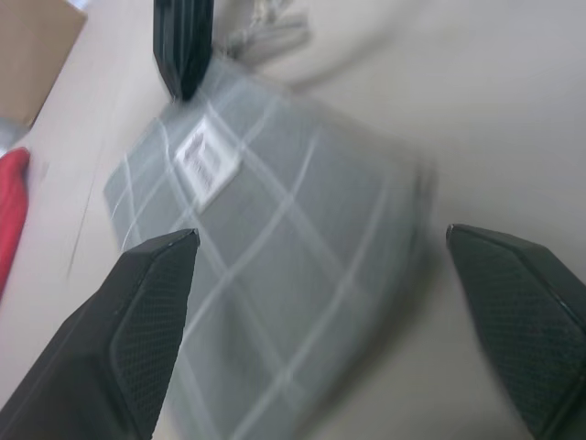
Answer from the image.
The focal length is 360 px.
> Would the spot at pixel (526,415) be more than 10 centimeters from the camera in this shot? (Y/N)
N
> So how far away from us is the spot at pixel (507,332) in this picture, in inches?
Measured from the camera, the spot at pixel (507,332) is 2.9 inches away.
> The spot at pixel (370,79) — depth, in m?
From where the picture was taken, the spot at pixel (370,79) is about 0.139 meters away.
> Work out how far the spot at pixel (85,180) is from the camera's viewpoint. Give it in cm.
Measured from the camera, the spot at pixel (85,180) is 30.2 centimeters away.
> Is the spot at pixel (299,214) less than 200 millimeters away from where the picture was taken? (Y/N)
Y
